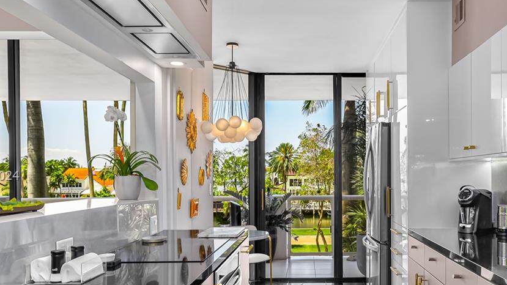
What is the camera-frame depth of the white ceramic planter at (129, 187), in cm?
305.1
